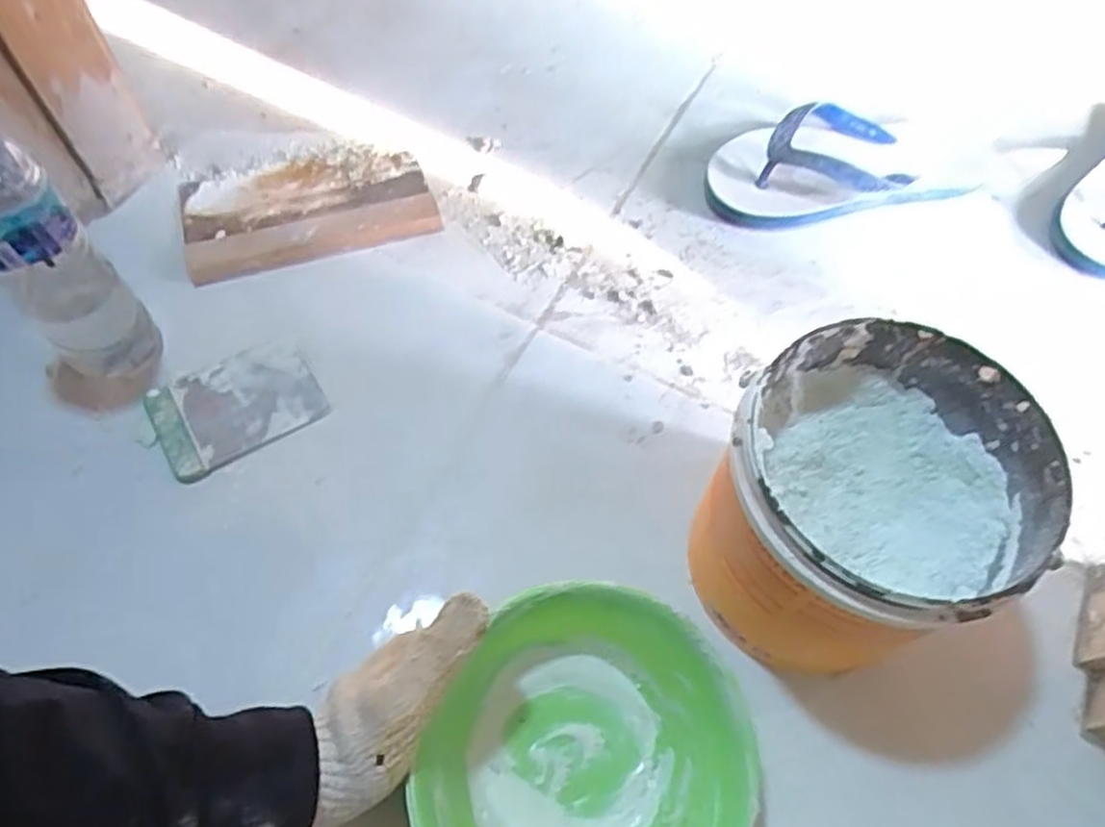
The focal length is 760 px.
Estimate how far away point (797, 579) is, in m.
0.358
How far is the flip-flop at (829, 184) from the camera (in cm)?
64.2
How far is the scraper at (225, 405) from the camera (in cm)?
54.3
